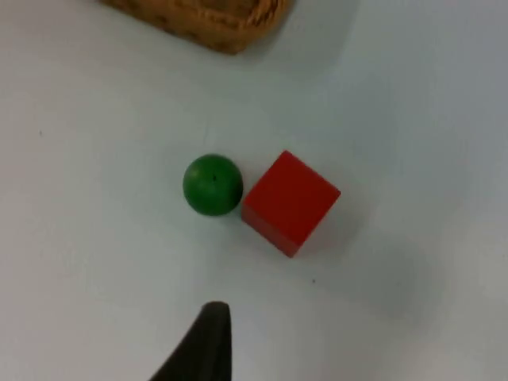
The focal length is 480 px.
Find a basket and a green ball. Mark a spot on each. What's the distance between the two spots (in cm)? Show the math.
Basket: at (214, 24), depth ≈ 33.4 cm
Green ball: at (213, 185), depth ≈ 33.3 cm
Difference across the image ≈ 11.1 cm
Depth difference = 33.4 - 33.3 = 0.1 cm
Total distance = sqrt(difference across the image^2 + depth difference^2) = sqrt(11.1^2 + 0.1^2) = 11.1 cm
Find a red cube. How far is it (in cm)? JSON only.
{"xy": [290, 202], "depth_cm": 32.5}
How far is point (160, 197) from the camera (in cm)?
37.0
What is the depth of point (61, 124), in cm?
38.1
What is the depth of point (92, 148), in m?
0.377
